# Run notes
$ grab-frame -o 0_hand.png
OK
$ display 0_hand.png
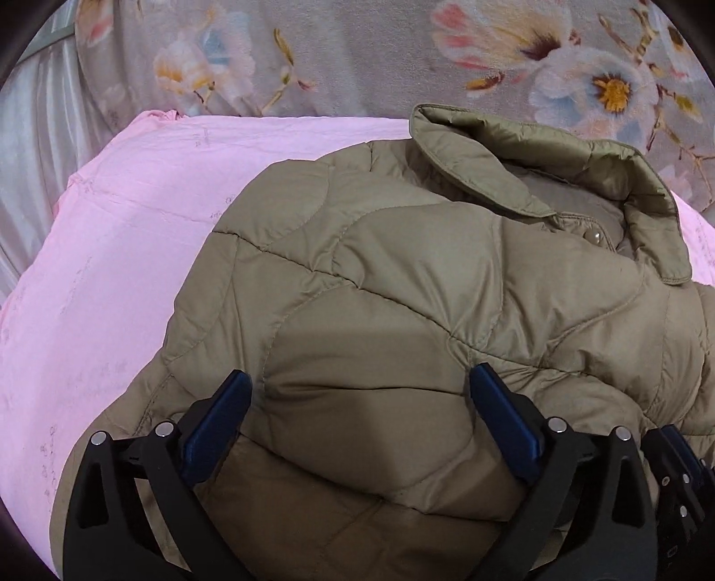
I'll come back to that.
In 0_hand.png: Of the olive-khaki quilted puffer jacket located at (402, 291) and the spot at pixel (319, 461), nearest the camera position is the spot at pixel (319, 461).
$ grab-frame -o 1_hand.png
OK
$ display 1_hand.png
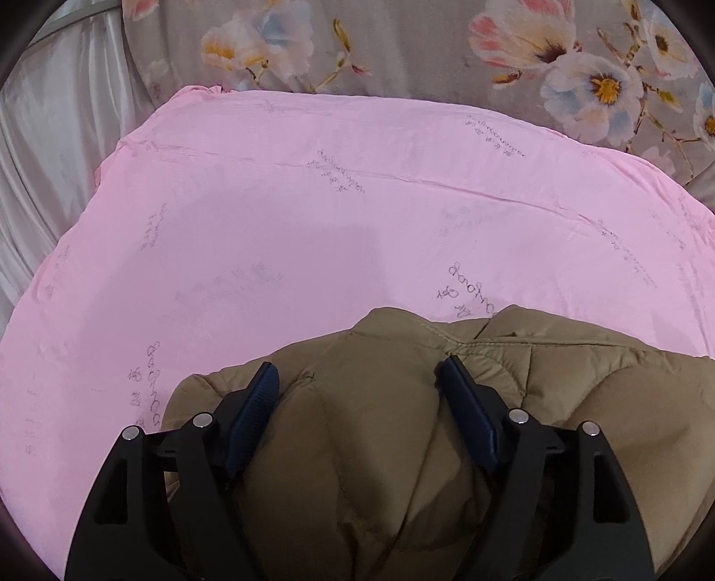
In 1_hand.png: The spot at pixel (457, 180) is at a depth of 0.26 m.
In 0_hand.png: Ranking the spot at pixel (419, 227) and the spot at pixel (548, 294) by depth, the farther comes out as the spot at pixel (419, 227).
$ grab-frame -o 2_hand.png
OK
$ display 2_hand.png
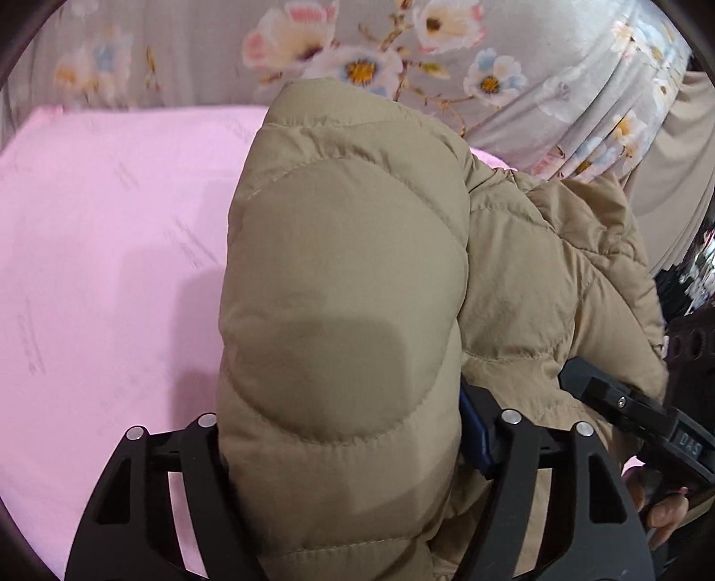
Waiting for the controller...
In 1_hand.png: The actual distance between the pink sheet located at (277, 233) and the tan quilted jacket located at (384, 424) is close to 0.18 m.
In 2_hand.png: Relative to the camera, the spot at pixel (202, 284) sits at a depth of 0.22 m.
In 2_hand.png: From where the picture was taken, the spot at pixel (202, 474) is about 0.05 m away.
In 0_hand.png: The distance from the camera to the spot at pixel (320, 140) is 0.29 m.
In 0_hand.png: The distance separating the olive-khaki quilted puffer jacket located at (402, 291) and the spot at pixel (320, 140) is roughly 0.26 m.
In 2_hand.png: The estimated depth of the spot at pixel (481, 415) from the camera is 0.07 m.
